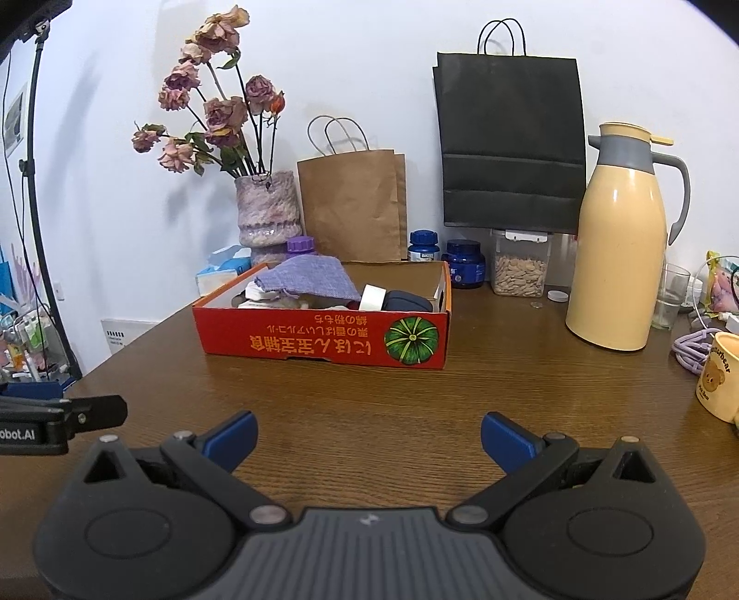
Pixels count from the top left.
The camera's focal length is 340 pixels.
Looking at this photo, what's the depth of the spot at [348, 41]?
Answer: 52.4 cm
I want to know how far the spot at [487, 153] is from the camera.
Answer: 49.1 cm
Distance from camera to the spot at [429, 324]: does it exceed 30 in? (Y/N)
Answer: N
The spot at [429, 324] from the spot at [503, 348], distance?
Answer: 13.2 cm
